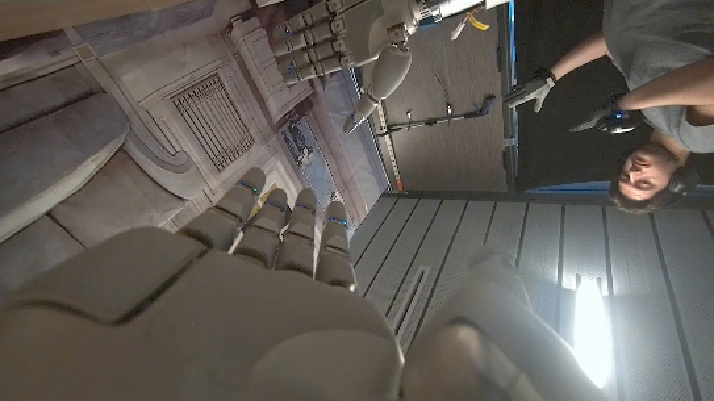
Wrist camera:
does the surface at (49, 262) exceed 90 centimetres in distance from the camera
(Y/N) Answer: N
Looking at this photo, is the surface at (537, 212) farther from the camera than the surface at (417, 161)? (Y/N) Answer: N
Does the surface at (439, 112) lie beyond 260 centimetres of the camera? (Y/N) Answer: N
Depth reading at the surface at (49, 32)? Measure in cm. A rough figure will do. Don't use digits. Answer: forty-seven centimetres
